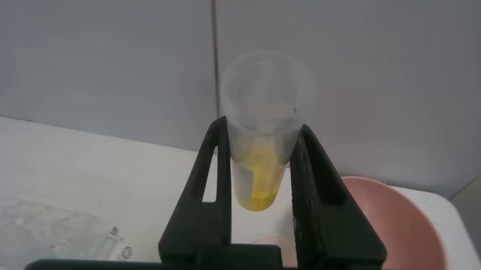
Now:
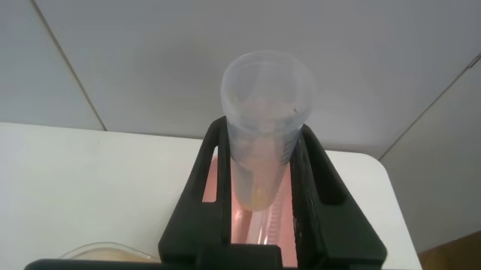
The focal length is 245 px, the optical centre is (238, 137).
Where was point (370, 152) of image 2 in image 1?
[439, 192]
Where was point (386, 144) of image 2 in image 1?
[456, 187]
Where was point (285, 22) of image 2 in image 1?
[388, 94]
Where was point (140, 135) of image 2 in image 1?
hidden
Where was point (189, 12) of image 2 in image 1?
[320, 85]
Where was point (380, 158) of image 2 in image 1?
[451, 197]
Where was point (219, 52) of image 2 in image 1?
[332, 110]
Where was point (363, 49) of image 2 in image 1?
[445, 115]
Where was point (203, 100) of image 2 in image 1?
hidden
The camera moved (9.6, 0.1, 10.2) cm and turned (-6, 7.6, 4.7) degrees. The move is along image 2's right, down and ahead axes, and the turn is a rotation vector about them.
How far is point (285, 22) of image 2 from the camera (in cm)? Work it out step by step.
Same point in image 1: (388, 94)
Lens distortion: small
With the camera's turn undone = (388, 94) rotated by (6, -7.6, -4.7) degrees = (345, 60)
Shift in x = 345 - 285 = 60 px
Pixels from centre = 345 - 238 = 107 px
Depth = (focal length · move right - pixels from centre · move ahead) / shift = (245 · 9.6 - 107 · 10.2) / 60 = (2352 - 1091.4) / 60 = 1260.6 / 60 = 21.0 cm
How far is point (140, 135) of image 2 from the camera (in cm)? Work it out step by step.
Same point in image 1: hidden, so can't triangulate
Depth by eye ≈ 33.5 cm
